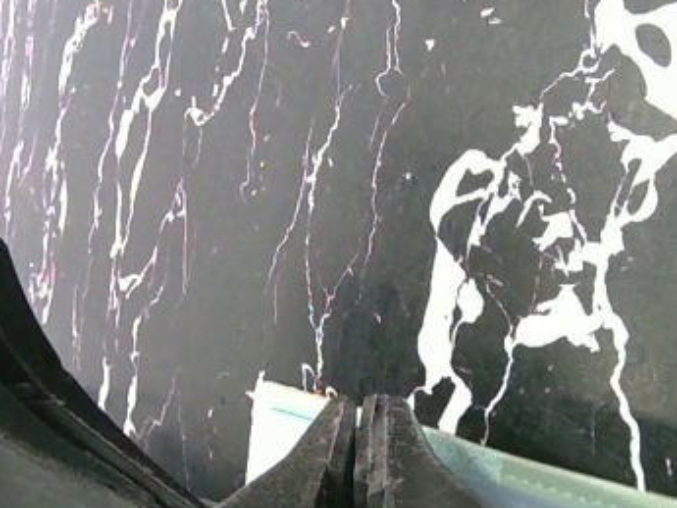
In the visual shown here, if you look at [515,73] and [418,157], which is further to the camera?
[418,157]

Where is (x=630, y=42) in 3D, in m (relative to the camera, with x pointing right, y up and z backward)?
(0.050, 0.036, -0.131)

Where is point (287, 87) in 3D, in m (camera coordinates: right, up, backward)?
(-0.014, 0.047, -0.227)

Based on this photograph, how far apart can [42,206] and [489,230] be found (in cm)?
35.0

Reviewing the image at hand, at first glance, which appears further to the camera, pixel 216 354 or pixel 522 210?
pixel 216 354

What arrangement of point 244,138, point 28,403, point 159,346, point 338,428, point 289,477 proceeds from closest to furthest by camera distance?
point 289,477, point 338,428, point 28,403, point 244,138, point 159,346

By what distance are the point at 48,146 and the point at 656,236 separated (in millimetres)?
386

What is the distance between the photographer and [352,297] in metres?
0.191

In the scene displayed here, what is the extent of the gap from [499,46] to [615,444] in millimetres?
82

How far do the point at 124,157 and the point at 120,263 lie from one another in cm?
4.5

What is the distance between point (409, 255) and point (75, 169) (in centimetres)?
26.8

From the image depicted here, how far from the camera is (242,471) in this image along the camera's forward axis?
0.231 m

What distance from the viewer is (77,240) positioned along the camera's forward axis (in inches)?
15.16

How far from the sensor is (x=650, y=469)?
11.8cm

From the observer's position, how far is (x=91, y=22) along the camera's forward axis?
1.283 feet

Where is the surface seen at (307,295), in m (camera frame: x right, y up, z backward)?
(-0.008, -0.011, -0.209)

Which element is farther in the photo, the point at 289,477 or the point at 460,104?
the point at 460,104

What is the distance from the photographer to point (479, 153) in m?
0.159

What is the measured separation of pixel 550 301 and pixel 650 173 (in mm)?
29

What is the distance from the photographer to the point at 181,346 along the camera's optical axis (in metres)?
0.273

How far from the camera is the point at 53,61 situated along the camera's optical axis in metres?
0.445

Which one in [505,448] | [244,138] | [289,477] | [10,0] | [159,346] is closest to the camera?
[289,477]

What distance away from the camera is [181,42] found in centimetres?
29.6
